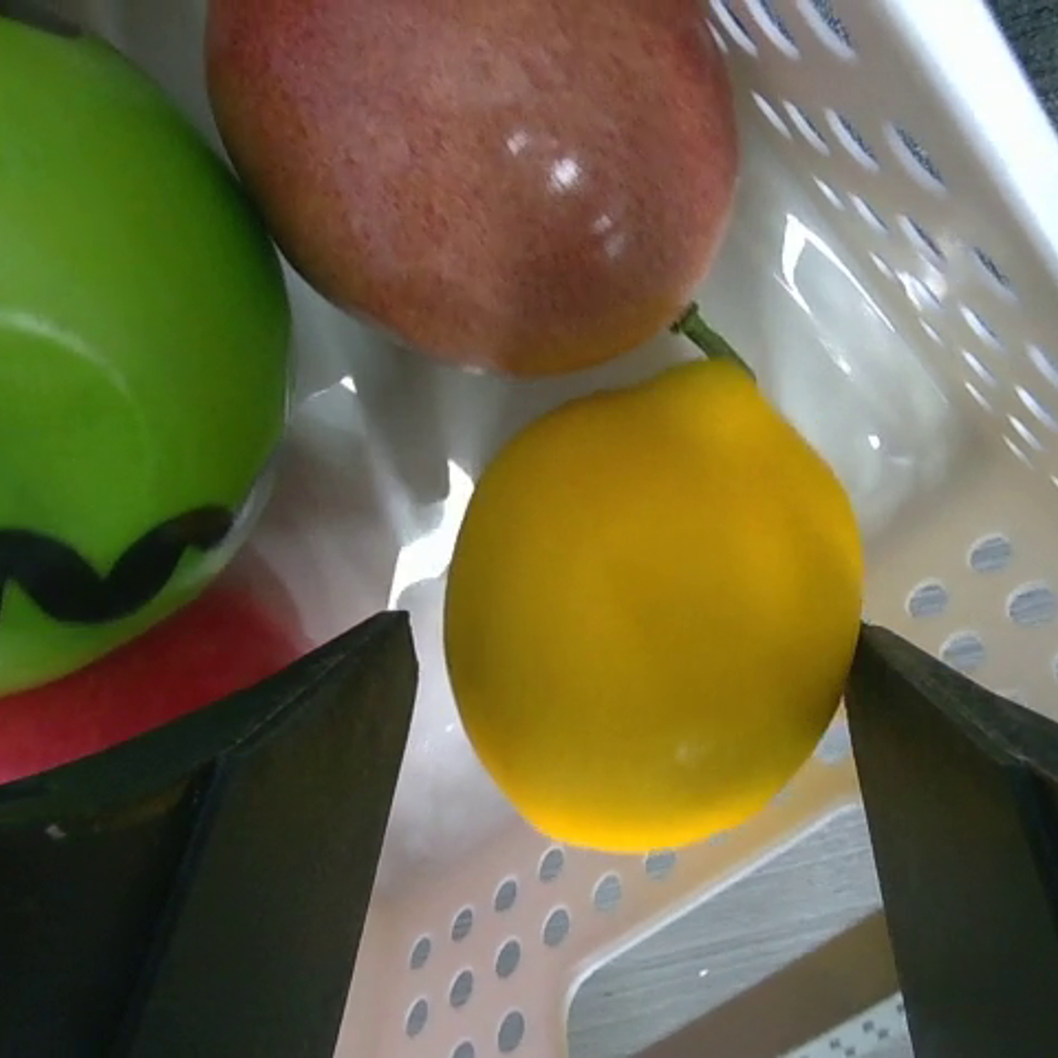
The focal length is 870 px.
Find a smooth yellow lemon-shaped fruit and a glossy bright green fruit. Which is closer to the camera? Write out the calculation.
Smooth yellow lemon-shaped fruit: at (651, 607), depth ≈ 11.0 cm
Glossy bright green fruit: at (89, 331), depth ≈ 7.8 cm
Depths: 7.8 < 11.0
Closer to the camera: glossy bright green fruit
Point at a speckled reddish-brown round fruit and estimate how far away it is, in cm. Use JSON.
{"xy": [474, 166], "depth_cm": 8.6}
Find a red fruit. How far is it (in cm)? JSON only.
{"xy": [67, 717], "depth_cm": 11.2}
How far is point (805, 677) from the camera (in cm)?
11.6
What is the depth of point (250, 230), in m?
0.095
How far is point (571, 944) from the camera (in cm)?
17.8
